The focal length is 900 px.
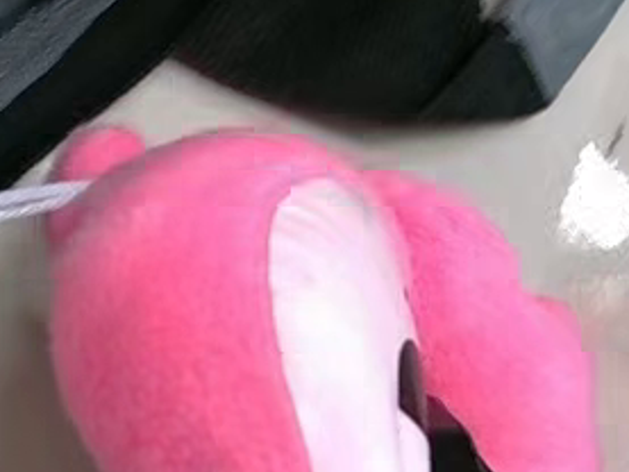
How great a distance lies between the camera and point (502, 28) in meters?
0.177

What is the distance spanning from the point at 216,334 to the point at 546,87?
13.3cm

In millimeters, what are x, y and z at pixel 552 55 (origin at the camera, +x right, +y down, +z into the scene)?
(45, -34, 181)

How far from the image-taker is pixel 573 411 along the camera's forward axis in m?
0.104

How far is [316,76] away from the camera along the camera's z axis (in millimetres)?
163

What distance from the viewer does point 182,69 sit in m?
0.156

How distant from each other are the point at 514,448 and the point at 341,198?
0.042 meters

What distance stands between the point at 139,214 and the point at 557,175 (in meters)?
0.125

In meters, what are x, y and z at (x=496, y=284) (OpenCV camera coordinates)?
(0.021, 0.006, 0.109)

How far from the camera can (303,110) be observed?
0.161 meters

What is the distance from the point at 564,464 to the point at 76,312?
6.0 centimetres

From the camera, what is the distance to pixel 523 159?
0.173 meters

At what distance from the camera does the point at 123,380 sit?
60mm

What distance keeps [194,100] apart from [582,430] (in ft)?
0.276

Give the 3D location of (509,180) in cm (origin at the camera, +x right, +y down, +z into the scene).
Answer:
(3.5, -1.0, 17.1)

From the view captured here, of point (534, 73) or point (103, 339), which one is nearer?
point (103, 339)

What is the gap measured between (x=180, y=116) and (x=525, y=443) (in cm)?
8.1

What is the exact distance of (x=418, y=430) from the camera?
6.9 cm

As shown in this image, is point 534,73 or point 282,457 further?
point 534,73

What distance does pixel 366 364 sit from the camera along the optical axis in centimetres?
6.3
